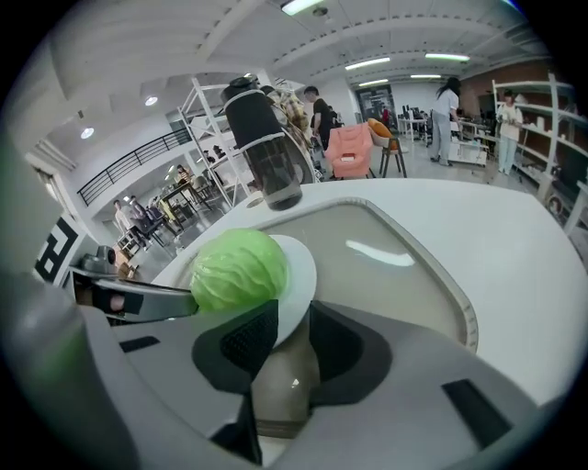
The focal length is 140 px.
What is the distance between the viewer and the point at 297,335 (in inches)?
3.87

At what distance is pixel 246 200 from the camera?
0.45 meters

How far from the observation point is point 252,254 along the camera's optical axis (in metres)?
0.12

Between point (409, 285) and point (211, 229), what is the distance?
0.42 metres

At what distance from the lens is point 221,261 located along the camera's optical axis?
0.11 m

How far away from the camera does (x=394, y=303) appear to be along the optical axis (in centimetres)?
9.0

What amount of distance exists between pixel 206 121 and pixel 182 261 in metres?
1.85

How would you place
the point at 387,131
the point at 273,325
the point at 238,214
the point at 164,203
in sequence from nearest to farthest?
the point at 273,325, the point at 238,214, the point at 387,131, the point at 164,203

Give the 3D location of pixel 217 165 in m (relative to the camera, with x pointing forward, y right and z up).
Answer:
(1.625, -1.011, 0.901)

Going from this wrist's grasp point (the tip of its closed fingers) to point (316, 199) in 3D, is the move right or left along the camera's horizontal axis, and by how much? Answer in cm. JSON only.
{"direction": "right", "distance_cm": 5.5}

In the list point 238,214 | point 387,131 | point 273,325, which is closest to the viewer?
point 273,325

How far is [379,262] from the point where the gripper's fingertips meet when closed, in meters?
0.10

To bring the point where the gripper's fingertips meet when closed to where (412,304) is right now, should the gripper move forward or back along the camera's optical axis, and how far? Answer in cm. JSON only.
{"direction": "back", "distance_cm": 2.4}

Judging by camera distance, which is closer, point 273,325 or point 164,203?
point 273,325

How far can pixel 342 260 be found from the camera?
0.14 meters

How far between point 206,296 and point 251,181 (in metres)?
1.75

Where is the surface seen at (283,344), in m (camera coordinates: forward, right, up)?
(0.096, -0.008, -0.092)

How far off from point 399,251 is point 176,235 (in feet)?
10.42

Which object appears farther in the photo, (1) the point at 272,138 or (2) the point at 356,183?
(2) the point at 356,183

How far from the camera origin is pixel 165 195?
192.9 cm

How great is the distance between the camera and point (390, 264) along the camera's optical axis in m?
0.12

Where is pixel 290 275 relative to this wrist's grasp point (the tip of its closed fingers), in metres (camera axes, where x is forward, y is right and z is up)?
(0.027, 0.005, 0.010)

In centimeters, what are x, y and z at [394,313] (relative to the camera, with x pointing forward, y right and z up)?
(8.4, 7.9, -6.3)

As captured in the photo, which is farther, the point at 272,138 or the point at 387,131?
the point at 387,131

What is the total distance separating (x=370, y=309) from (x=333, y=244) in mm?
86

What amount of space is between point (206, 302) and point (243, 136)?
248 millimetres

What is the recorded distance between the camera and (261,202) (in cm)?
37.8
